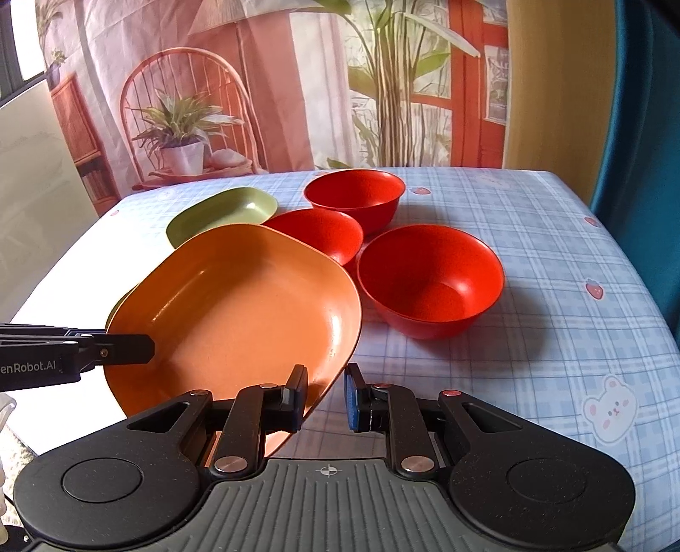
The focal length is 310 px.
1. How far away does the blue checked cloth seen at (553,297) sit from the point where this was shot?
The camera is 10.3 in from the blue checked cloth seen at (553,297).
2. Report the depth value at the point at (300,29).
Depth: 17.3 in.
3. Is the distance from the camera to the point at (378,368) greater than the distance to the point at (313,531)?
yes
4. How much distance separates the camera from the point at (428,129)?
Maybe 20.7 in.
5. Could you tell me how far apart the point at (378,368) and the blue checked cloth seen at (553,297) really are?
~7.8 in
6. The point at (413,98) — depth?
I'd estimate 19.4 in.
